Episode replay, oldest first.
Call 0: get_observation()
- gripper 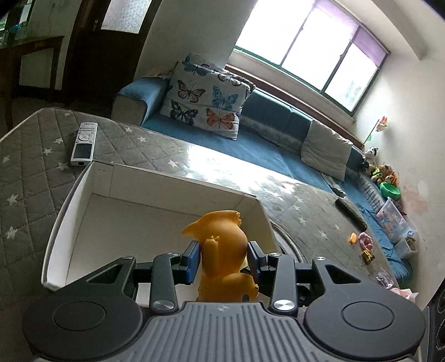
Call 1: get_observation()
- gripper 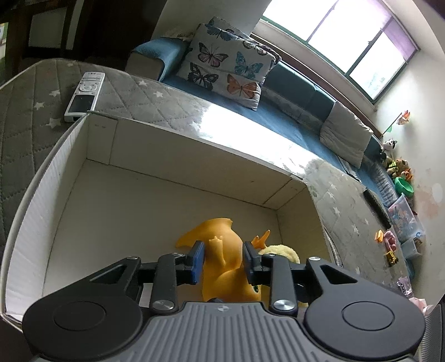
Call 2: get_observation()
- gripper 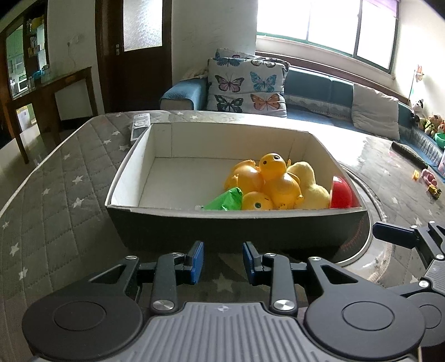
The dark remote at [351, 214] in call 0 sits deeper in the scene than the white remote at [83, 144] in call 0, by 12 inches.
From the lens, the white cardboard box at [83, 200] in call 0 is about 9 inches away.
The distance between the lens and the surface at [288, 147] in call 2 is 14 inches.
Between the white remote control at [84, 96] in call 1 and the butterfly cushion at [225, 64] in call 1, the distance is 50 inches.
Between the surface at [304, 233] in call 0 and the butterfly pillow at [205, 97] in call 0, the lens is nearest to the surface at [304, 233] in call 0.
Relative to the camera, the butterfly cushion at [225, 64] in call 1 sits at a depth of 49 inches.
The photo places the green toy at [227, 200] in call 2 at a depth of 8 inches.
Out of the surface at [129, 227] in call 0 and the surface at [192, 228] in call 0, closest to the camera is the surface at [192, 228] in call 0.
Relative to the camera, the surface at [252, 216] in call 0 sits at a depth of 14 inches.
